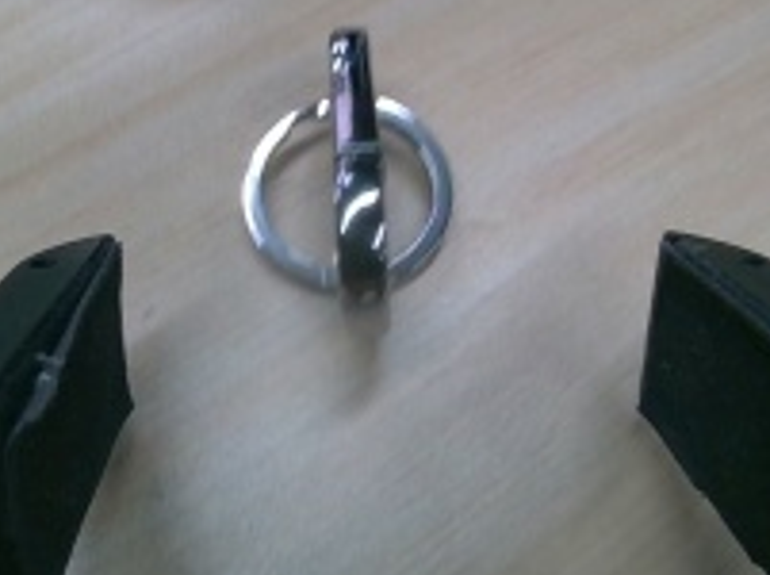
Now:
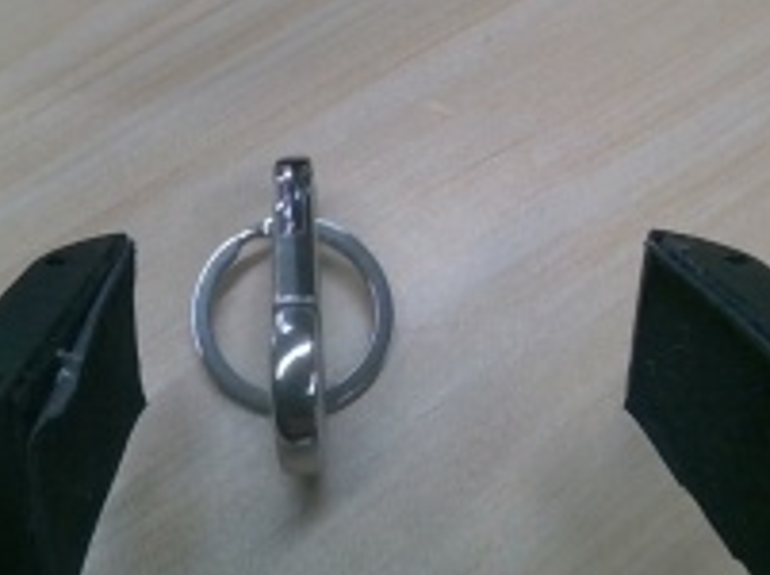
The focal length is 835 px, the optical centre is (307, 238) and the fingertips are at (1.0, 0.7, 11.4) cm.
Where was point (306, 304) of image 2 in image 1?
[368, 153]
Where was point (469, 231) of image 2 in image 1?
[526, 118]
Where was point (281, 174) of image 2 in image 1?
[336, 46]
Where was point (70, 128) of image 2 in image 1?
[115, 21]
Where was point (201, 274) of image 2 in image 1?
[251, 157]
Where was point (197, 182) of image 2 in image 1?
[245, 71]
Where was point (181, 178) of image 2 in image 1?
[230, 68]
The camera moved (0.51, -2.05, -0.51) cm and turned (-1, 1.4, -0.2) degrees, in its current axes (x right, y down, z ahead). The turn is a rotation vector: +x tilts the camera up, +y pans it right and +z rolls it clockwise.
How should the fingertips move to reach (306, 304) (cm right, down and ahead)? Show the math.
Same point in image 1: (368, 153)
Lens distortion: small
Without the rotation = (368, 153) rotated by (1, -1.4, 0.2) degrees = (348, 139)
Parallax in y = 139 - 304 = -165 px
Pixels from centre = 139 - 238 = -99 px
Depth = (focal length * move down - pixels from centre * move ahead) / parallax = (835 * (-2.05) - (-99) * (-0.51)) / (-165) = (-1711.75 - 50.49) / (-165) = -1762.24 / (-165) = 10.7 cm
Right of the camera = (x - centre x) * depth / focal length = (306 - 307) * 10.7 / 835 = 0.0 cm
Down from the camera = (y - centre y) * depth / focal length = (304 - 238) * 10.7 / 835 = 0.8 cm
Offset = (right, down, depth) - fingertips = (0.0, 0.8, 10.7) - (1.0, 0.7, 11.4) = (-1.0, 0.1, -0.7) cm
Between the fingers? yes
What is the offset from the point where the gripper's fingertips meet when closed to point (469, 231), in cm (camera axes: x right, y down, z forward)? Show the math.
Same point in image 1: (526, 118)
Lens distortion: small
Without the rotation = (526, 118) rotated by (1, -1.4, 0.2) degrees = (505, 105)
Parallax in y = 105 - 231 = -126 px
Pixels from centre = 105 - 238 = -133 px
Depth = (focal length * move down - pixels from centre * move ahead) / parallax = (835 * (-2.05) - (-133) * (-0.51)) / (-126) = (-1711.75 - 67.83) / (-126) = -1779.58 / (-126) = 14.1 cm
Right of the camera = (x - centre x) * depth / focal length = (469 - 307) * 14.1 / 835 = 2.7 cm
Down from the camera = (y - centre y) * depth / focal length = (231 - 238) * 14.1 / 835 = -0.1 cm
Offset = (right, down, depth) - fingertips = (2.7, -0.1, 14.1) - (1.0, 0.7, 11.4) = (1.7, -0.8, 2.7) cm
Between the fingers? no
